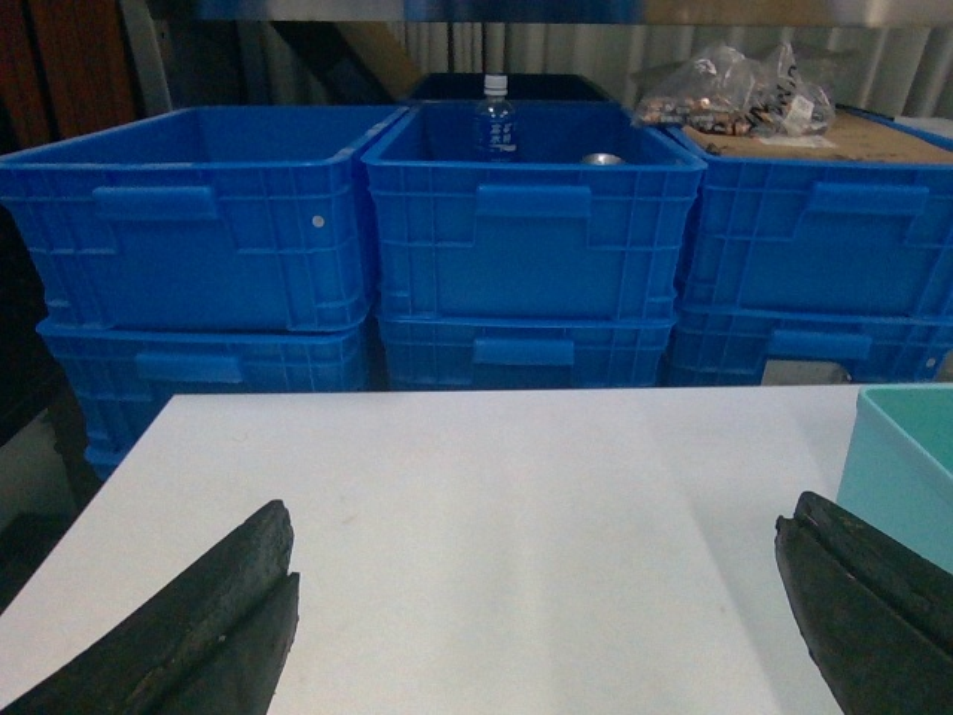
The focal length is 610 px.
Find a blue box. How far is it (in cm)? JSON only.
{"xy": [551, 237], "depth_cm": 57.4}
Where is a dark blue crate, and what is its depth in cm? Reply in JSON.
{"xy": [789, 234], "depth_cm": 60.8}
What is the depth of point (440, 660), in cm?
34.5
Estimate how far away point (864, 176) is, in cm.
57.3
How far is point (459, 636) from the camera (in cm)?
35.9
